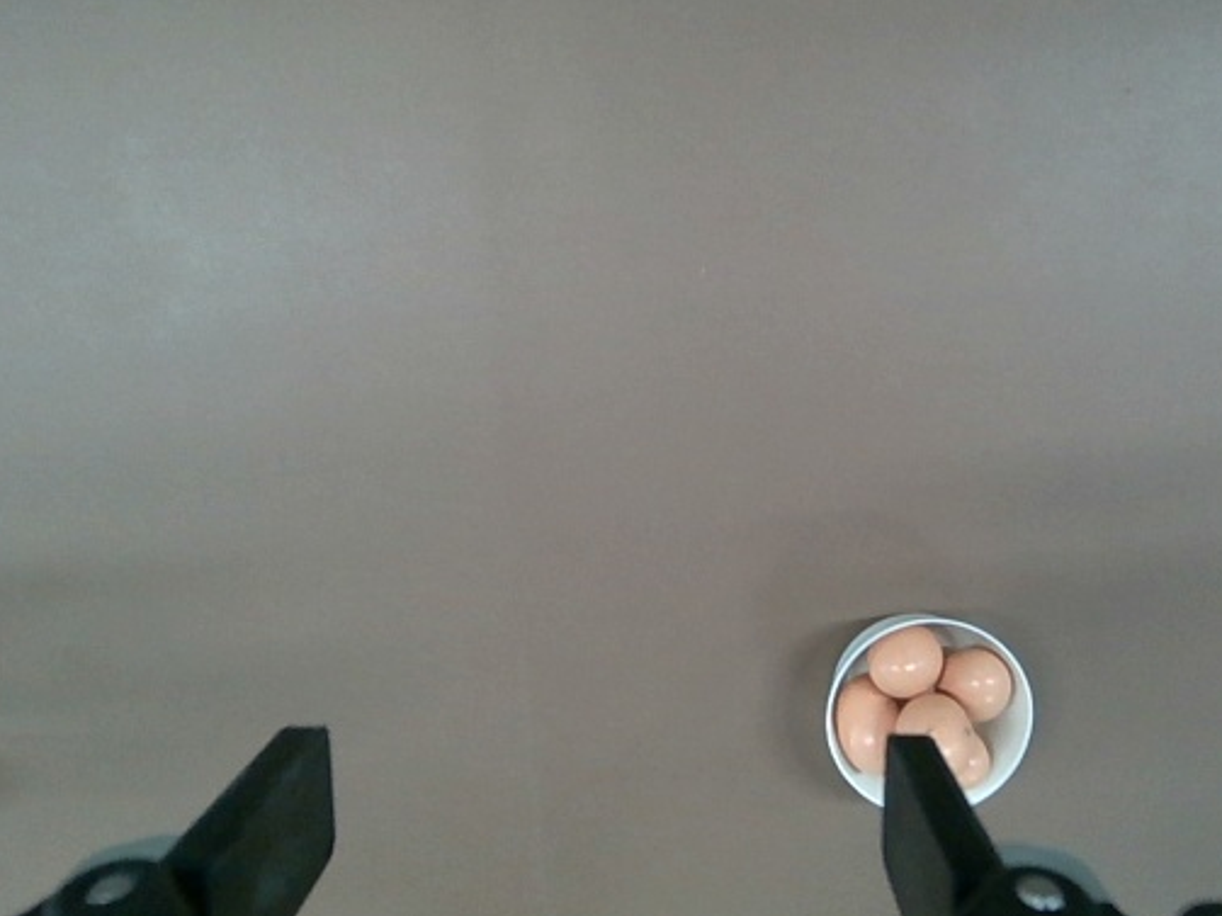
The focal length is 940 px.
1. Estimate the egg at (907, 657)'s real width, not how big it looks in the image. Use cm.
4.3 cm
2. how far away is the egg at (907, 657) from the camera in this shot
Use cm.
51.9 cm
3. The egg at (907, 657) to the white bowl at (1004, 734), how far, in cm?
7.9 cm
